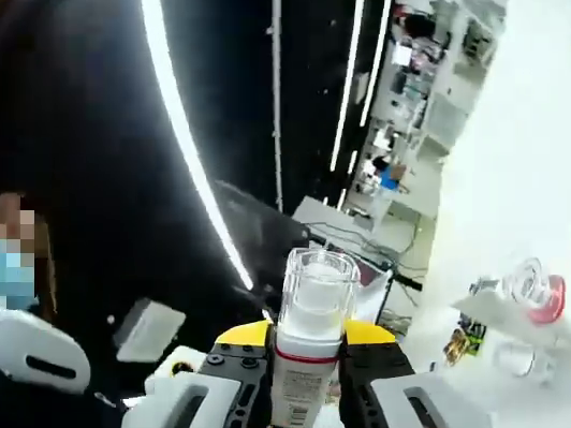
Let me know the depth of pixel 291,344. In feet, please. Reply in plain English.
Answer: Its depth is about 0.3 ft.
Depth check: which is nearer the camera, pixel 250,165 or pixel 332,368? Reply in plain English.
Answer: Pixel 332,368, I think.
In terms of distance to the camera, which is greater: pixel 389,220 or pixel 286,62? Reply in plain English.
Answer: It's pixel 389,220.
Nearer to camera: pixel 200,183, or pixel 239,152? Reply in plain English.
Answer: Looks like pixel 200,183.
